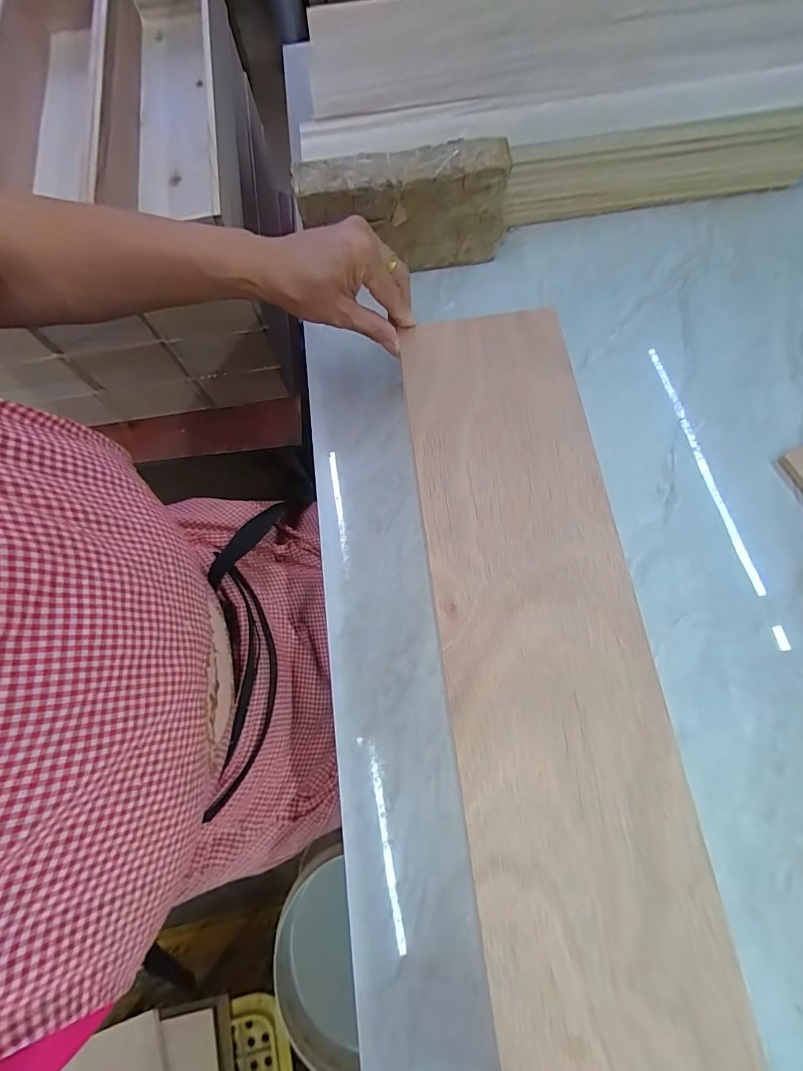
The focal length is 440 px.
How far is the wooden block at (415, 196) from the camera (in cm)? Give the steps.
Opposite edges: (295, 200), (511, 169)
Actual size ≈ 22.9 cm
Size in pixels = √((511 - 295)² + (200 - 169)²) = 218 px
Distance = focal length × actual size / size in pixels = 440 × 22.9 / 218 = 46.2 cm
